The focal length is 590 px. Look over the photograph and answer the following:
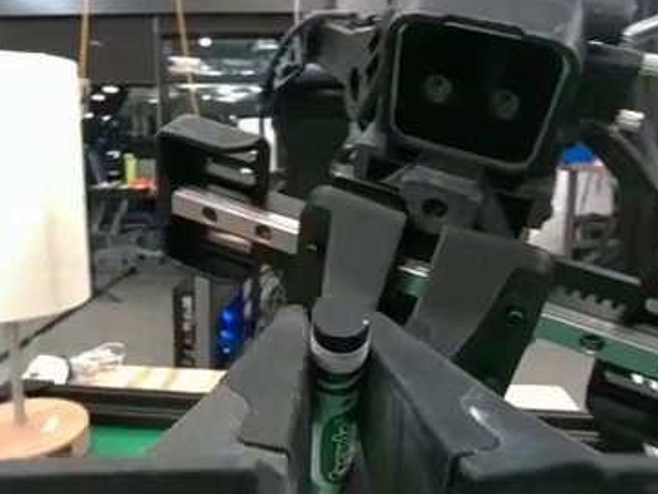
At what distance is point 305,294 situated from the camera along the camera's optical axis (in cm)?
18.8

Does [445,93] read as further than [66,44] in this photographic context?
No

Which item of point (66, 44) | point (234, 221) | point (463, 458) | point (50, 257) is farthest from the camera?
point (66, 44)

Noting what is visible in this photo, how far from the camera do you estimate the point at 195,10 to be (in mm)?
3554

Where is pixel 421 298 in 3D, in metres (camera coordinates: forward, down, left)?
(0.168, 0.014, -0.025)

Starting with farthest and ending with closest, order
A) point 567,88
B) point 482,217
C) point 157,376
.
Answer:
point 157,376 → point 482,217 → point 567,88

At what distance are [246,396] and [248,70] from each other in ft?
12.362

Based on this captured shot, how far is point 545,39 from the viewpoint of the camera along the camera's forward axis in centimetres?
15.8

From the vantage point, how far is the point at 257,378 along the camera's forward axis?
77 millimetres

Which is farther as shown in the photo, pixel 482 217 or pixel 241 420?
pixel 482 217

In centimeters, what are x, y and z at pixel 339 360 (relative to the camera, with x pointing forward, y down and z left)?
(9.4, 1.8, -0.1)

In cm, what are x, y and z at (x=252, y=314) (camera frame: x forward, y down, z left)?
(255.9, 29.2, 33.7)

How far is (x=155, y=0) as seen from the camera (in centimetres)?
353.3

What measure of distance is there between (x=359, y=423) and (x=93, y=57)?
3950 mm

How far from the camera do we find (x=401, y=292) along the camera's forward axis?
17.4 cm

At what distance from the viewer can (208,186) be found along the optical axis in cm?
22.0

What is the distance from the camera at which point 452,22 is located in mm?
161

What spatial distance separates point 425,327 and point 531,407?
1.972 feet

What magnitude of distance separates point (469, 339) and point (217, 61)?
371.6cm

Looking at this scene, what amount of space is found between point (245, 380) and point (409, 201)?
114mm

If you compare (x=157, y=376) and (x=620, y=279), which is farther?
(x=157, y=376)

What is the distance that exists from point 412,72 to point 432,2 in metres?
0.019

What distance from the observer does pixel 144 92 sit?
11.856 feet
